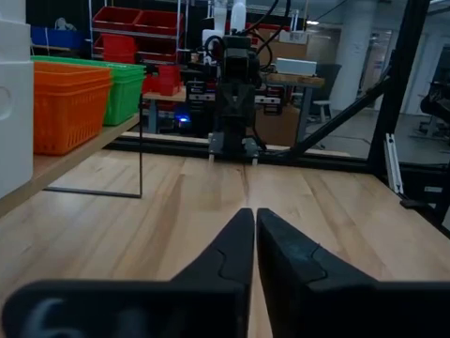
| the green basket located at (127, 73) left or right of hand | left |
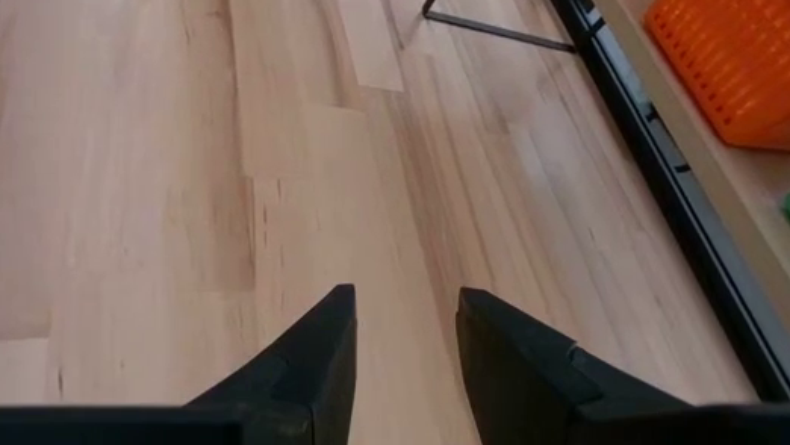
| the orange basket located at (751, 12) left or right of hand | right |
